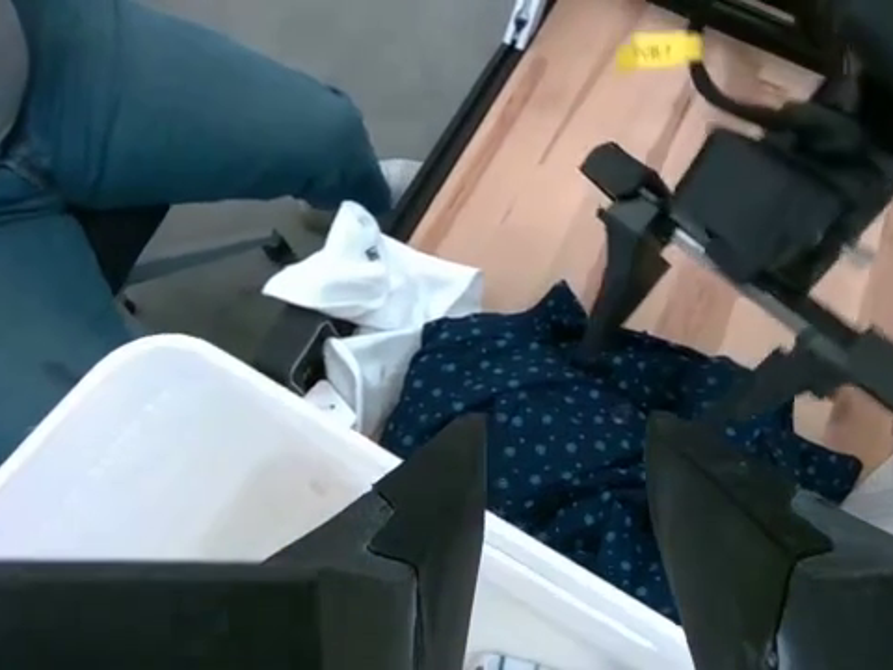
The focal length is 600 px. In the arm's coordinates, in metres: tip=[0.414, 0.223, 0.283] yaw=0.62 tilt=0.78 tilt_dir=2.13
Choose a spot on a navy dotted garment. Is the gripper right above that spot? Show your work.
Navy dotted garment: at (493, 369)
Where the gripper would land: (488, 554)
Error right in the image: about -0.002 m
Error up in the image: about 0.092 m
Image right, in the arm's axes = (cos(yaw), sin(yaw)) = (cos(0.62), sin(0.62)) = (0.814, 0.581)
Image up, in the arm's axes = (-sin(yaw), cos(yaw)) = (-0.581, 0.814)
Move = error right * image right + error up * image up = -0.002 * (0.814, 0.581) + 0.092 * (-0.581, 0.814) = (-0.055, 0.074) m
Target = tip + move = (0.414, 0.223) + (-0.055, 0.074) = (0.359, 0.297) m
Distance to move = sqrt((-0.055)^2 + 0.074^2) = 0.092 m
Lined up (within 0.02 m)? 0.092 >= 0.02, so no
